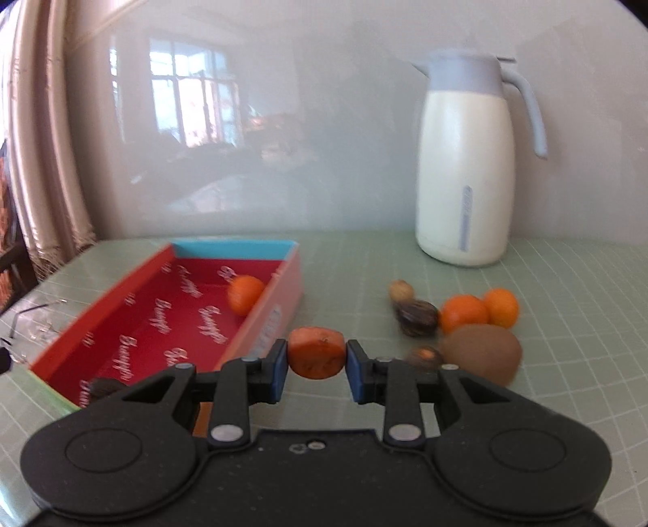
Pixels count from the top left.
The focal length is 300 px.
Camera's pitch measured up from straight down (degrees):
62°
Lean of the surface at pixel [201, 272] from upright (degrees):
8°
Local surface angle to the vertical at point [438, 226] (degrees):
1°
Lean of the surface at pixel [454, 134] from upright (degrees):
9°
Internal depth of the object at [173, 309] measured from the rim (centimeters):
5.4 centimetres
